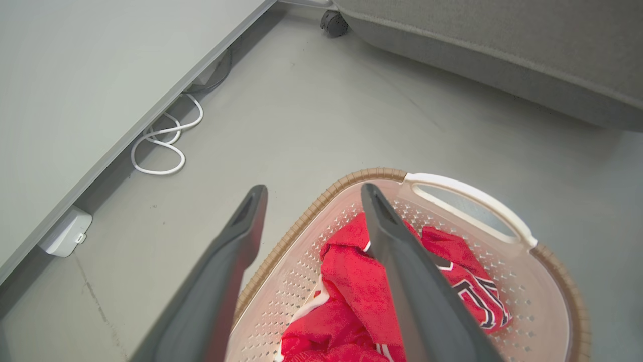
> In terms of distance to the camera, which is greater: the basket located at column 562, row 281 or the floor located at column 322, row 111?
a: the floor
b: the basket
a
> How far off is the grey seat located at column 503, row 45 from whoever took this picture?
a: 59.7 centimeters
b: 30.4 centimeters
b
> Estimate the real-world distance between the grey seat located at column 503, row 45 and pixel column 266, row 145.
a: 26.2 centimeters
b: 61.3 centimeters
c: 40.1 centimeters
c
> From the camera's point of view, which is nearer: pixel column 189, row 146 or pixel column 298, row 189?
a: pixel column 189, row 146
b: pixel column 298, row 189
b
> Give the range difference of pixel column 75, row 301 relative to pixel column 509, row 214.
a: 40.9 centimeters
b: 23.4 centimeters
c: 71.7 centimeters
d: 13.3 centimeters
b
